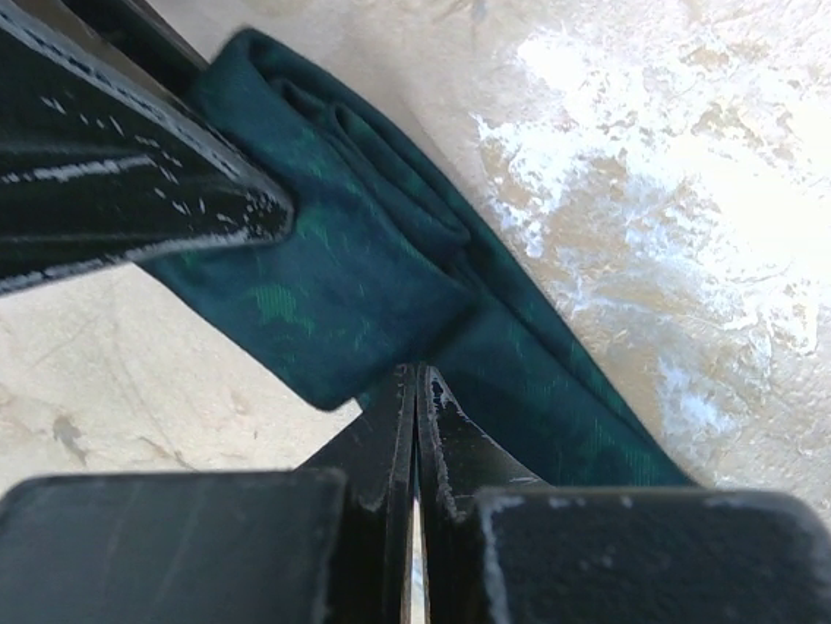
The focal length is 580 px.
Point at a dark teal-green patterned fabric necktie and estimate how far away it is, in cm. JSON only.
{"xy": [391, 276], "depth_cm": 14.0}
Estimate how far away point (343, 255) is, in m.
0.140
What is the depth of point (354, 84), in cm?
17.2
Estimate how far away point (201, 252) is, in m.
0.143
